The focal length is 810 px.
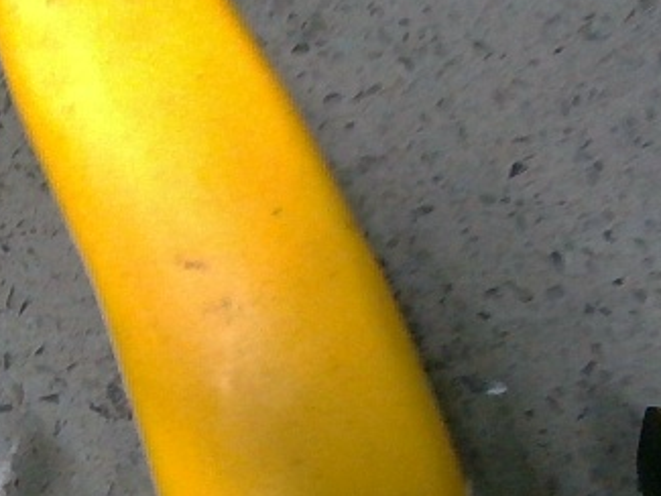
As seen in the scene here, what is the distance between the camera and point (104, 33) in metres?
0.096

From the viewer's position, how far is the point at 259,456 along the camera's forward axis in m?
0.084

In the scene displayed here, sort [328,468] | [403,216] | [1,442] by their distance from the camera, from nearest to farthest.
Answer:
[328,468], [1,442], [403,216]

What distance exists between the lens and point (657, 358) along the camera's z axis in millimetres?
136

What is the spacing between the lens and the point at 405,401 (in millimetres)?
94

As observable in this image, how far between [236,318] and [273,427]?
0.48 inches

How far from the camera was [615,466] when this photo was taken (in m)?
0.130

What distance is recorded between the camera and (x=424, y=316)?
13.1 centimetres

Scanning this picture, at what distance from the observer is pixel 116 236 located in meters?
0.093

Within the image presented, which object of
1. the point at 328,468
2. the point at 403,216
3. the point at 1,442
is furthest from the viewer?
the point at 403,216

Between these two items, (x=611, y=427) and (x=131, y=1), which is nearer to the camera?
(x=131, y=1)

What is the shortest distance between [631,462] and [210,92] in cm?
8.6

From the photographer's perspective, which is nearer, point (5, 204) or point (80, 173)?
point (80, 173)

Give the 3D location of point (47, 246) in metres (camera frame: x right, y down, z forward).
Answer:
(-0.044, 0.000, 0.123)

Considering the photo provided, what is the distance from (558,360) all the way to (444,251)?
0.081 ft

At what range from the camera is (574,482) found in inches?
5.04

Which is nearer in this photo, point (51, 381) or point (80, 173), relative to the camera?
point (80, 173)

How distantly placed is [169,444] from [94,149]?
36 millimetres

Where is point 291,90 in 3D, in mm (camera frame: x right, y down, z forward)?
(-7, -27, 139)

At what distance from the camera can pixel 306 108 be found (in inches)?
5.44

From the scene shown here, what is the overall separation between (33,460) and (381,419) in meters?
0.057

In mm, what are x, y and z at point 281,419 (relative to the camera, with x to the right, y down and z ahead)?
(-5, 18, 85)
